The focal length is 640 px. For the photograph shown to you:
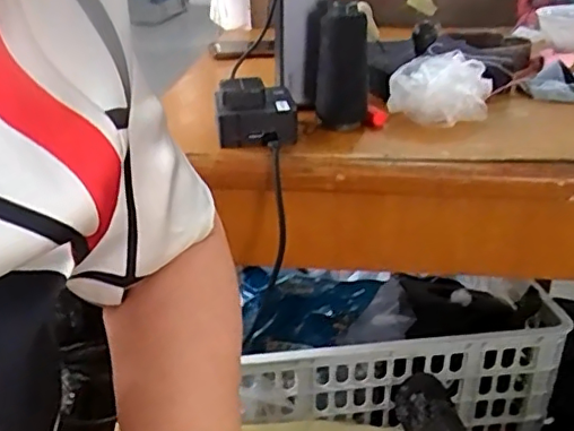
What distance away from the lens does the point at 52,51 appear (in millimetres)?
232

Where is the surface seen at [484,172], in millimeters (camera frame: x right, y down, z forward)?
(164, -36, 541)

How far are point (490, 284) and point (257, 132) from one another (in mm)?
614

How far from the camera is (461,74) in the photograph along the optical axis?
0.623 m

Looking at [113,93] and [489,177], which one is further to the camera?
[489,177]

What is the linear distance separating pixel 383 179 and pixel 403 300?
1.346ft

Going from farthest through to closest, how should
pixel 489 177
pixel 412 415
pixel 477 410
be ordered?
pixel 477 410 > pixel 412 415 > pixel 489 177

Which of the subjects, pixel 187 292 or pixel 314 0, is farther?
pixel 314 0

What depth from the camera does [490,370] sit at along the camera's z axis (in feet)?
2.826

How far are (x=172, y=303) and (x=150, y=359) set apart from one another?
0.031 m

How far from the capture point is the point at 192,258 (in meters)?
0.350

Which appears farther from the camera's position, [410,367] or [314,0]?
[410,367]

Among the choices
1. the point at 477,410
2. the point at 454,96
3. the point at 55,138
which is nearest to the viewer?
the point at 55,138

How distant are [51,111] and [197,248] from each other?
0.474ft

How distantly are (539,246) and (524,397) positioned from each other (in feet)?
1.362

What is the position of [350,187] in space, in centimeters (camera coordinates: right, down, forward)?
(5.5, -2.4, 55.7)

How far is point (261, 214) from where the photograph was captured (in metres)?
0.584

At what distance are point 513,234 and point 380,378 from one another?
0.345 metres

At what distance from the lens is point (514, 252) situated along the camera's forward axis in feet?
1.888

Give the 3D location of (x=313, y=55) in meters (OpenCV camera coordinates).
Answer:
(0.026, -0.158, 0.642)

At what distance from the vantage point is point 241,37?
45.19 inches

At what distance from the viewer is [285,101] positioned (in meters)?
0.581

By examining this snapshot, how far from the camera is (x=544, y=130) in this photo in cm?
67.6
